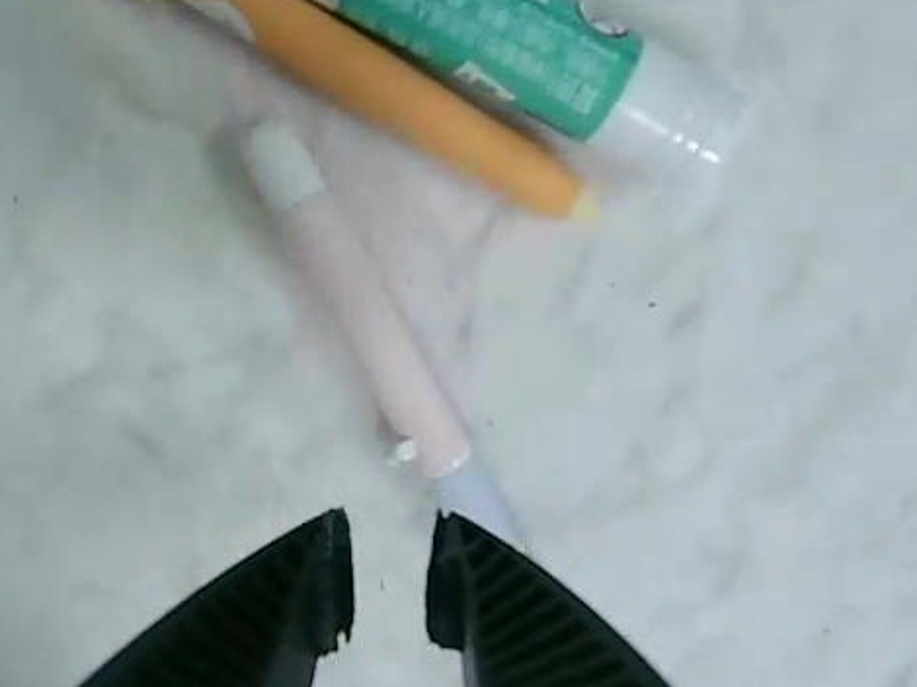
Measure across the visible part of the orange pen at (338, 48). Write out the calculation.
Actual span ~ 1.2 cm
Endpoints: (315, 91), (352, 26)
Apparent span = sqrt((352 - 315)**2 + (91 - 26)**2) = 75 px
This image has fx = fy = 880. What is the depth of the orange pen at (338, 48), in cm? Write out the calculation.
Depth = focal length * actual span / apparent span = 880 * 1.2 / 75 = 14.1 cm
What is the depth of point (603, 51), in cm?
14.1
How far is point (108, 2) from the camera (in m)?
0.152
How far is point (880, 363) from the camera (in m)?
0.175
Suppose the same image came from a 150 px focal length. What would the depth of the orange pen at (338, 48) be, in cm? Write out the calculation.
Depth = focal length * actual span / apparent span = 150 * 1.2 / 75 = 2.4 cm
